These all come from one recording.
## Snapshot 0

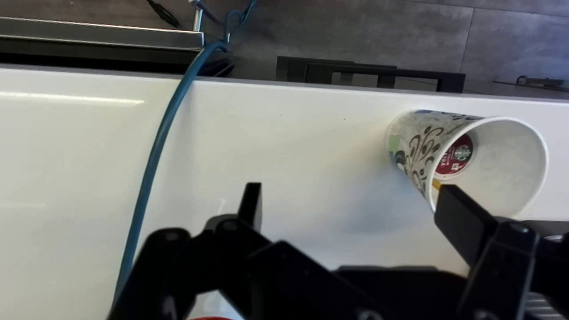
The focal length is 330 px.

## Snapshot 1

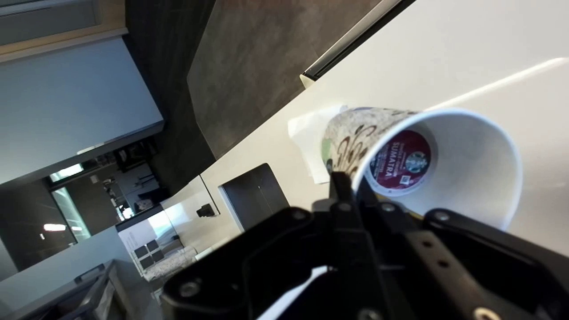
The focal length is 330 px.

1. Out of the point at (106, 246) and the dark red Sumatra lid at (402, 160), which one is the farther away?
The point at (106, 246), by depth.
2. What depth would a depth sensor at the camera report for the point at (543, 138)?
Close to 32.0 cm.
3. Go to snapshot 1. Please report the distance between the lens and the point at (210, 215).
The camera is 166.0 cm from the point at (210, 215).
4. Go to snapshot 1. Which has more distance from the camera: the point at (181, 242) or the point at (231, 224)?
The point at (181, 242) is the farther one.
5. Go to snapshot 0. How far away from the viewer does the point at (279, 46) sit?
Somewhere near 112.2 cm.
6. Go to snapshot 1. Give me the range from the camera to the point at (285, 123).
It's roughly 71.0 cm from the lens.
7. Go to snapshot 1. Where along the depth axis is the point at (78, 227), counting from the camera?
575.5 cm from the camera.
